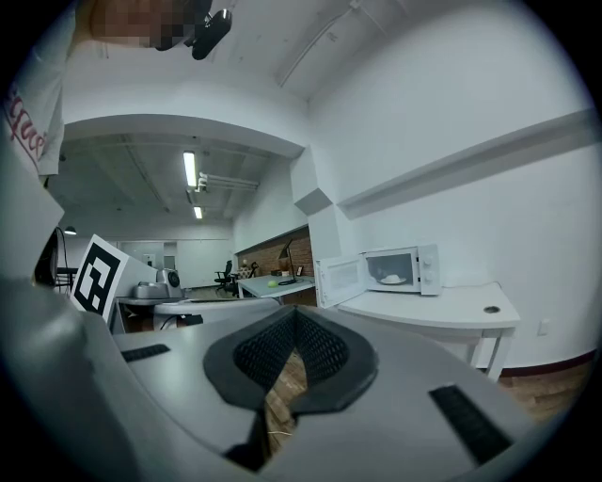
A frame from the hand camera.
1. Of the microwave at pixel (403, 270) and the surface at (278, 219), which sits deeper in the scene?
surface at (278, 219)
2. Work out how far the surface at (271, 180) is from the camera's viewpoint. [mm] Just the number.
2641
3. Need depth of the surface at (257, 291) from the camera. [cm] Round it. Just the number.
128
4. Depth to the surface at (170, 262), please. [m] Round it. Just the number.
4.74
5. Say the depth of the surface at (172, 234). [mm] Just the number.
4733
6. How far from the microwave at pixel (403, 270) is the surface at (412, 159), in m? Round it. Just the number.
0.71
